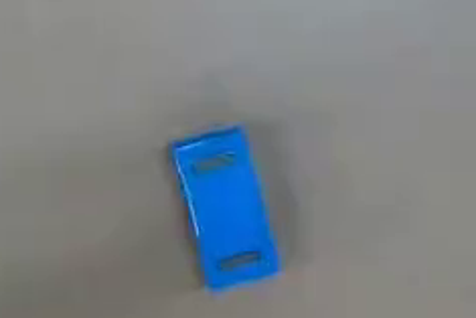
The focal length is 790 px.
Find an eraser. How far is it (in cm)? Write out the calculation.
Pixel: (227, 205)
Endpoints: (206, 132), (246, 285)
Size in pixels = √((246 - 206)² + (285 - 132)²) = 158 px
True size ≈ 11.3 cm
Depth = focal length · true size / size in pixels = 790 · 11.3 / 158 = 56.5 cm
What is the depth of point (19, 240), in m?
0.587
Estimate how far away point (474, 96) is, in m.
0.578
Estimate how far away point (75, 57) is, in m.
0.578
